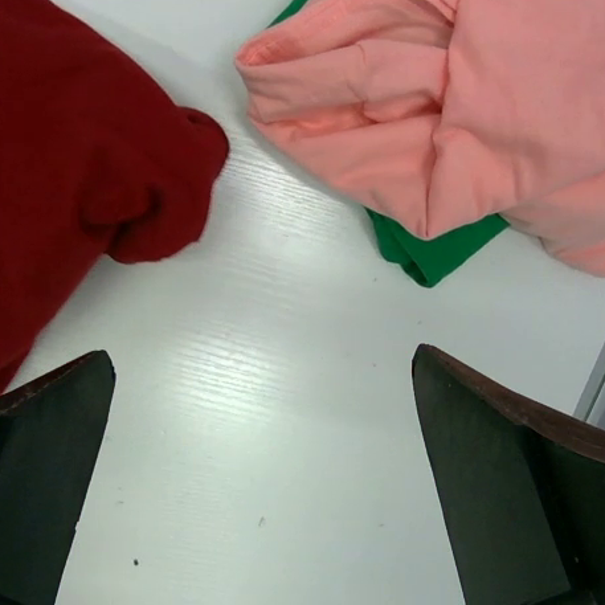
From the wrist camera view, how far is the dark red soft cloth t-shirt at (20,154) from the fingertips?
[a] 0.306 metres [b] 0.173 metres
[b]
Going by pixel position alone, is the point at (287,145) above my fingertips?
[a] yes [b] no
[a]
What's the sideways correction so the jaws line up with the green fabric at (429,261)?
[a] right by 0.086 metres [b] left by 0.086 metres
[a]
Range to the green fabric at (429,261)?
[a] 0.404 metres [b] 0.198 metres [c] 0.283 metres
[c]
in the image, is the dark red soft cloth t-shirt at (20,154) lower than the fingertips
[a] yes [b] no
[b]
